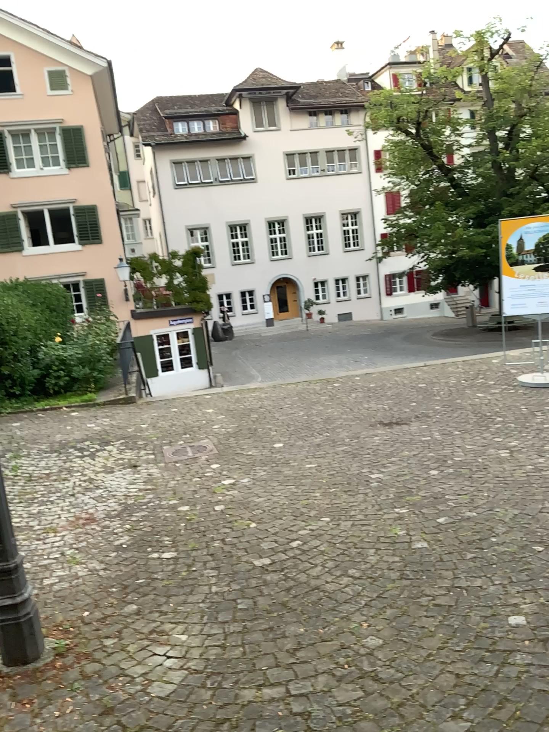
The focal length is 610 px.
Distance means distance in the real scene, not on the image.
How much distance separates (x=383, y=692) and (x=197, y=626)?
1031 mm

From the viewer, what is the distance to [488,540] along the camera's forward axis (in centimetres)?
364

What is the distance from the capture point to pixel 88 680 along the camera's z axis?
8.79ft

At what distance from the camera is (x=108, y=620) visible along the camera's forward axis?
10.5ft

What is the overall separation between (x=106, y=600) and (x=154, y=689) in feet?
3.17

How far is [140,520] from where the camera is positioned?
15.5 feet

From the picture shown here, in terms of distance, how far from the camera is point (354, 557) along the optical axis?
12.0 ft

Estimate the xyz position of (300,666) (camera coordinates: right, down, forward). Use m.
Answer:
(0.11, 1.31, 2.64)

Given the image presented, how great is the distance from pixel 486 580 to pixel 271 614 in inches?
44.3

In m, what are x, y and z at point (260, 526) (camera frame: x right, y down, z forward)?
(-0.11, 1.15, 4.32)

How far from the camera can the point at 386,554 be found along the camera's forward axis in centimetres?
364

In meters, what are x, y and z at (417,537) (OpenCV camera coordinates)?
(0.89, 1.09, 3.82)

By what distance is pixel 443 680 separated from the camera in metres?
2.44

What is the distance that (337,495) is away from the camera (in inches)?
189

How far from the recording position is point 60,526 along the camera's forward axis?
4.78 metres
